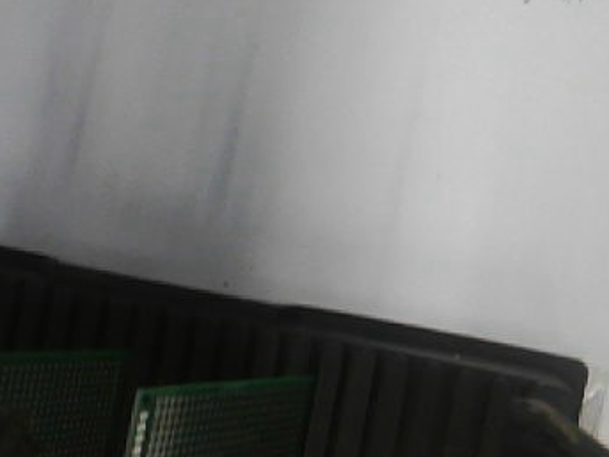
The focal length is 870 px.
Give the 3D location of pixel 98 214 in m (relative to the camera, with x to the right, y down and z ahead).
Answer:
(-0.072, -0.005, 0.301)

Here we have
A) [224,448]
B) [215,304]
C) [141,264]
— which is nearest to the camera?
[224,448]

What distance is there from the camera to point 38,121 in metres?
0.309

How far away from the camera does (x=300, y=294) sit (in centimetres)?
28.8

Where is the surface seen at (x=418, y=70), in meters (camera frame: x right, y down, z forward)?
(0.037, -0.052, 0.295)

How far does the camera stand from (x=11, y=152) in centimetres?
30.8

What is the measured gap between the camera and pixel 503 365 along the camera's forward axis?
0.868 feet

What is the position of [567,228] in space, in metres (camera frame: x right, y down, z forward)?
(0.082, 0.000, 0.280)

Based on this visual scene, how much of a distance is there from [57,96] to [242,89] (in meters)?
0.067

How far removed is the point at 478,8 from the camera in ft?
0.968

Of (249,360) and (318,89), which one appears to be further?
(318,89)

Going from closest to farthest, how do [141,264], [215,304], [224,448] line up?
[224,448] < [215,304] < [141,264]

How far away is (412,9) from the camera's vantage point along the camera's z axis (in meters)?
0.298

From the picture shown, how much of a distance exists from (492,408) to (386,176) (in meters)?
0.086

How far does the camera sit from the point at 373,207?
28.9 centimetres

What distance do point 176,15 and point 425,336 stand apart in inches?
5.55

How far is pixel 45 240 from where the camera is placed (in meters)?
0.301

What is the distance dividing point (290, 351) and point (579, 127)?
0.118m

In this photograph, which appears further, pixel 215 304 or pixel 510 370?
pixel 215 304

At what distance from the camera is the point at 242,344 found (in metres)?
0.254

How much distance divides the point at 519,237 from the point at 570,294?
23mm

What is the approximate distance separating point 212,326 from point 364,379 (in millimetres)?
48

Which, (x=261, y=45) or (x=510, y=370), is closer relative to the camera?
(x=510, y=370)
